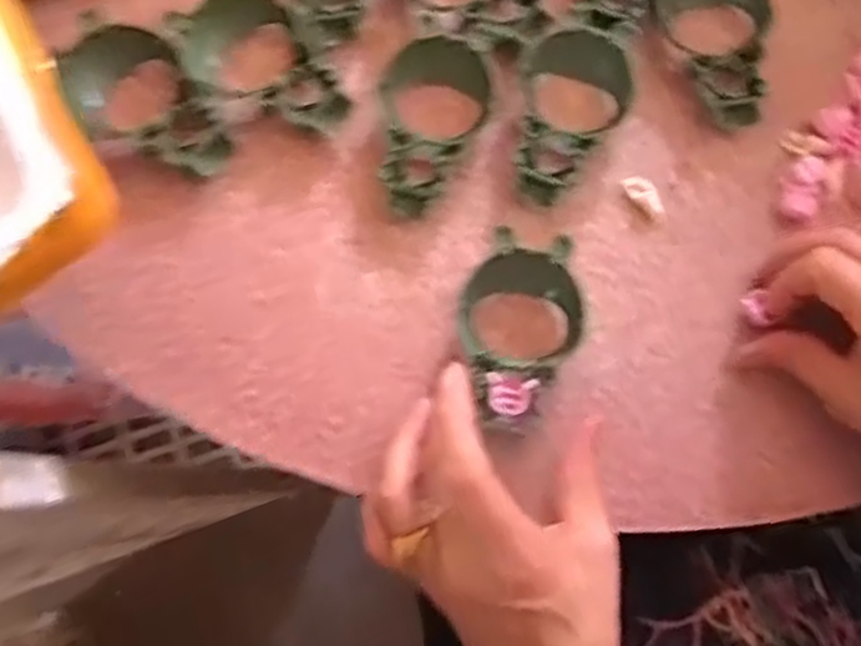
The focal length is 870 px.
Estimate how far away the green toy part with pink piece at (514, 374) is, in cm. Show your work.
Edges: (556, 238), (522, 427)
True size ≈ 9.1 cm
Size in pixels = √((556 − 522)² + (427 − 238)²) = 192 px
Distance from the camera = focal length × true size ÷ size in pixels = 870 × 9.1 ÷ 192 = 41.2 cm
